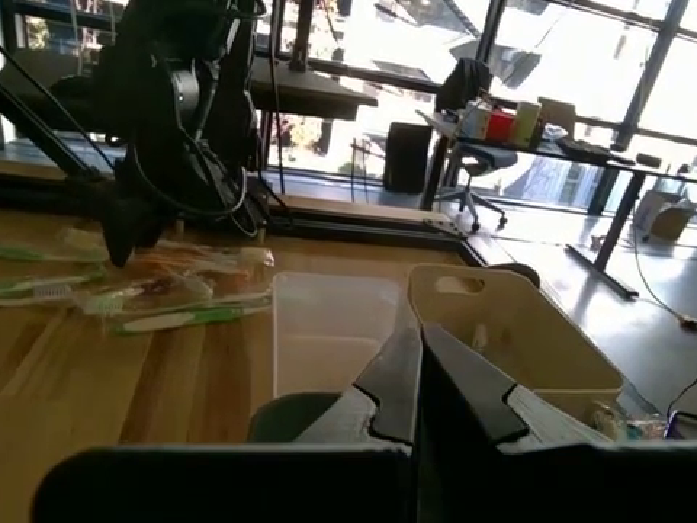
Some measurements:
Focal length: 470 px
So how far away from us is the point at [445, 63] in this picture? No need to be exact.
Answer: ~3.44 metres.
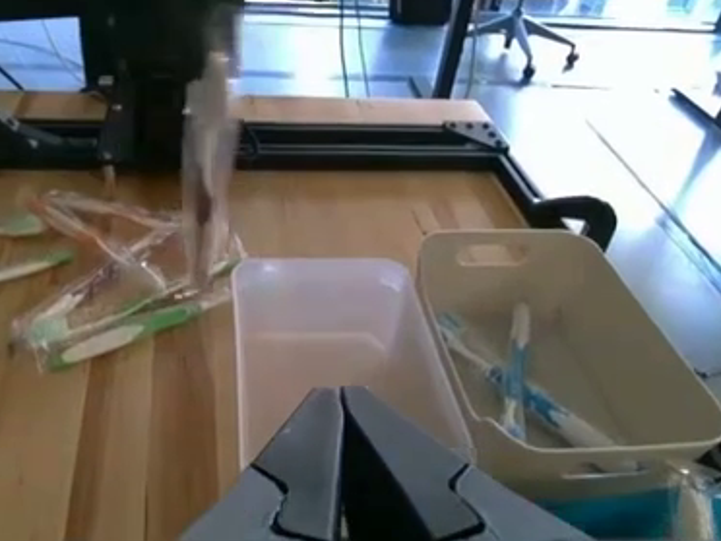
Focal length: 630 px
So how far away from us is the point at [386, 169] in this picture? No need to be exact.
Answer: ~0.70 metres.
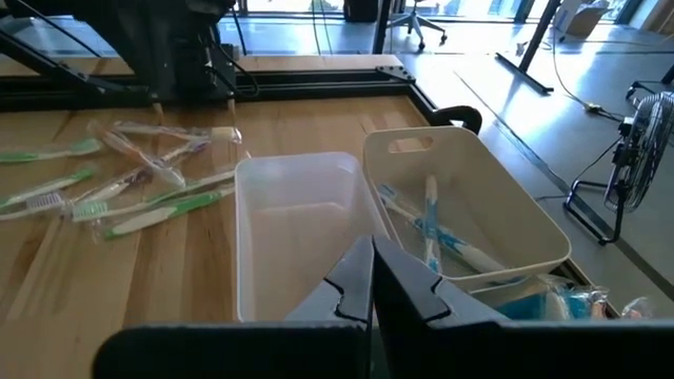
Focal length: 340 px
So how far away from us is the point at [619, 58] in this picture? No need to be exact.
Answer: ~3.43 metres.
